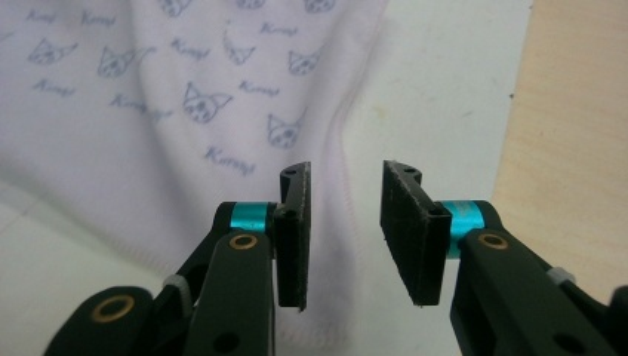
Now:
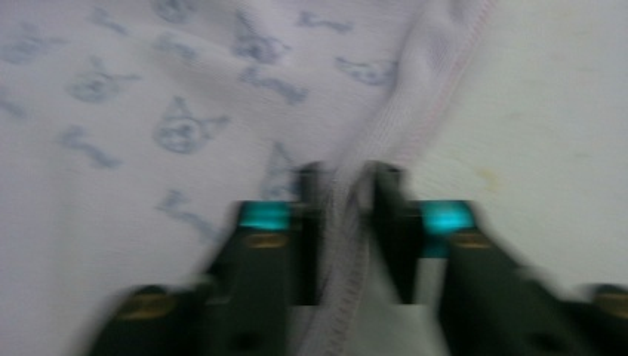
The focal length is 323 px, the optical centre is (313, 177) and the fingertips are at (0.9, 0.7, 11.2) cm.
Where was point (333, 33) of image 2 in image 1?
[284, 36]
